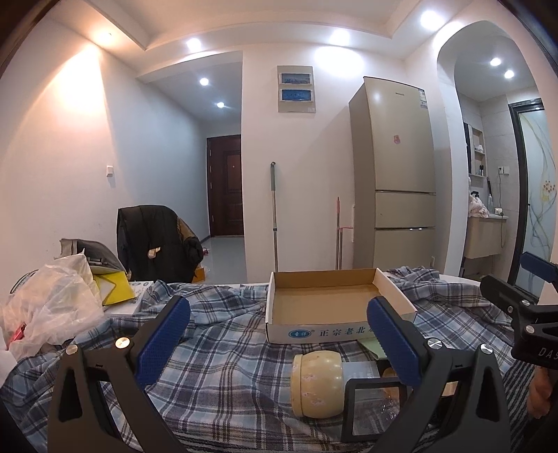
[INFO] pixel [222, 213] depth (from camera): 4.33 meters
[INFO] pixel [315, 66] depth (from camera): 1.48 meters
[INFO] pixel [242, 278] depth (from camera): 2.31 meters
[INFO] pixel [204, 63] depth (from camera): 1.59 meters
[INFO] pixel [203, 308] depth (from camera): 0.35 meters
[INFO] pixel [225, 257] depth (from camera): 3.10 meters
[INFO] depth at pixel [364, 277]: 0.45 meters
